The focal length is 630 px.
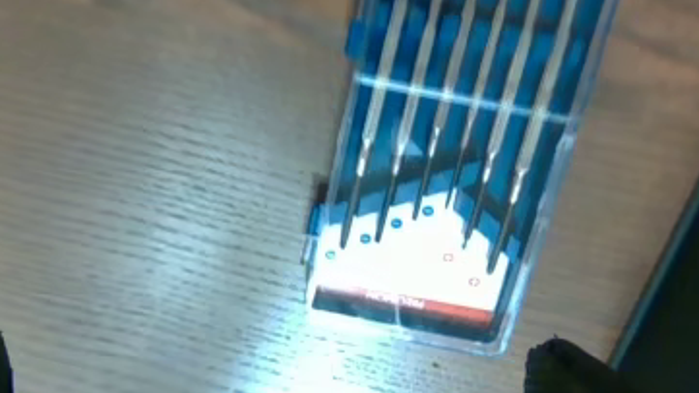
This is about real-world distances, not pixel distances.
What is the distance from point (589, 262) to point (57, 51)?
0.198m

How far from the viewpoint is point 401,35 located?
0.196m

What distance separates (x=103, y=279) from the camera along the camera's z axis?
23.0 centimetres

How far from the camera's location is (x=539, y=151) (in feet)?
0.688

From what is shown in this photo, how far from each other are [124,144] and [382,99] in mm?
90

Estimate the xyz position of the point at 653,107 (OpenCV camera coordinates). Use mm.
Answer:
(97, -29, 214)

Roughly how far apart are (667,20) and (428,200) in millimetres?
93

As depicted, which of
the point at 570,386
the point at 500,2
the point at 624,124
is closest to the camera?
the point at 570,386

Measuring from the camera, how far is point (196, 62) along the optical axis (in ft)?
0.669

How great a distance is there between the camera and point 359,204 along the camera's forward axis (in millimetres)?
216

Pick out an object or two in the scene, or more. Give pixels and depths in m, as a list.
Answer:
- bit case (461, 138): 0.207 m

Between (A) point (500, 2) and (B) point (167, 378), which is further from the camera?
(B) point (167, 378)

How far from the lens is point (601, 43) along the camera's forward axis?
0.199 m

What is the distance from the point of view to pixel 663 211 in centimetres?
22.7

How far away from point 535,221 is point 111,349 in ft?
0.539

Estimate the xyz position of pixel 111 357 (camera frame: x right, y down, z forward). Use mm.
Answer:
(-93, 63, 242)

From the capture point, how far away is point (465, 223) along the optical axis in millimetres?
220

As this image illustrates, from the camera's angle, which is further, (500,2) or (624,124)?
(624,124)
